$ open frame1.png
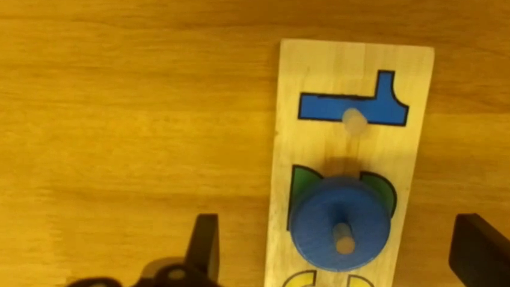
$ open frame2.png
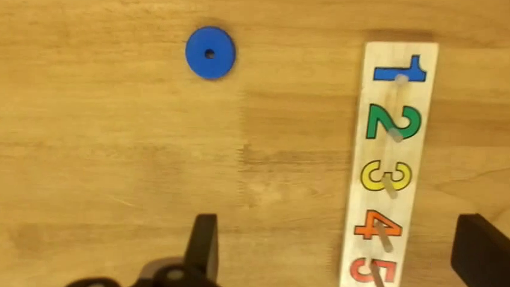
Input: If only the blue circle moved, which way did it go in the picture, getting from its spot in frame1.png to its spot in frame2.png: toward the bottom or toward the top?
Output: toward the top
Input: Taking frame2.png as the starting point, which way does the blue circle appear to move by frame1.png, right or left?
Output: right
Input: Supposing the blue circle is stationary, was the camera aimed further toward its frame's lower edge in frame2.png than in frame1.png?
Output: yes
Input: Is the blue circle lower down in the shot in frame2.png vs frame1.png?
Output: no
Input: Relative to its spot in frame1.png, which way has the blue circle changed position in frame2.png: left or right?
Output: left
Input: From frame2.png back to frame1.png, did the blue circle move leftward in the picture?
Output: no
